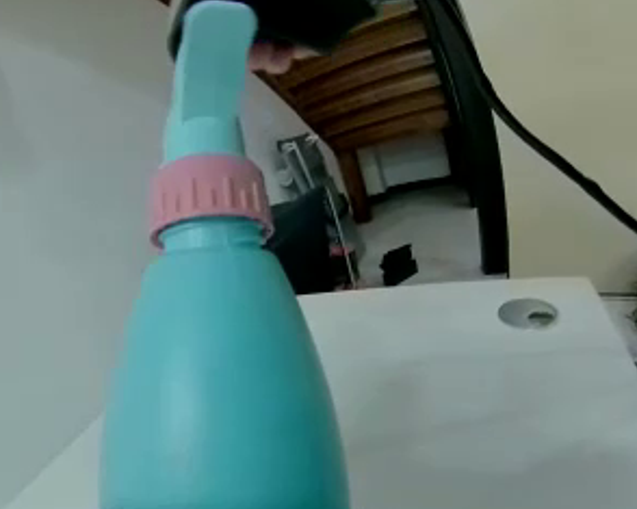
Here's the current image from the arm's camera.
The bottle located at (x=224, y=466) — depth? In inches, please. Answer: In camera coordinates, the bottle located at (x=224, y=466) has a depth of 1.8 inches.
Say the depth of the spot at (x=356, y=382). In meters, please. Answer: The spot at (x=356, y=382) is at a depth of 0.310 meters.
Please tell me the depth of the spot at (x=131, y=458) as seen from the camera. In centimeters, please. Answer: The spot at (x=131, y=458) lies at roughly 4.6 centimeters from the camera.
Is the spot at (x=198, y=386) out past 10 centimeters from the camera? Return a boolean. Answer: False
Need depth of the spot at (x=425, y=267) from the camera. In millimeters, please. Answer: Looking through the camera, the spot at (x=425, y=267) is about 2365 millimeters away.
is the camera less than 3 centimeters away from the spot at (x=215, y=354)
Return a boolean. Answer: False
